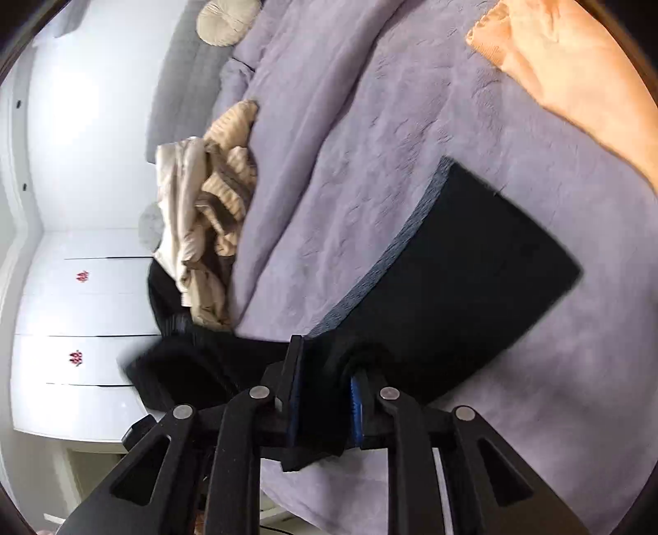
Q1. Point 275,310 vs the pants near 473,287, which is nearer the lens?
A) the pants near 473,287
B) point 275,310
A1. A) the pants near 473,287

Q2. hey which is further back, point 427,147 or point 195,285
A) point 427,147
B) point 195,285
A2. B) point 195,285

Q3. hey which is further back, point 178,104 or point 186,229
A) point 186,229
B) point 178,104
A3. B) point 178,104

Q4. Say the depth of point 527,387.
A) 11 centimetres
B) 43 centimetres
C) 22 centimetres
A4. A) 11 centimetres

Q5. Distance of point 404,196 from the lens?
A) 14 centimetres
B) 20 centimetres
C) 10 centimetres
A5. B) 20 centimetres

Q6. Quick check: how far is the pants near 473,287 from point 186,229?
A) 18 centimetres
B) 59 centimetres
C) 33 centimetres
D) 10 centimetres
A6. B) 59 centimetres

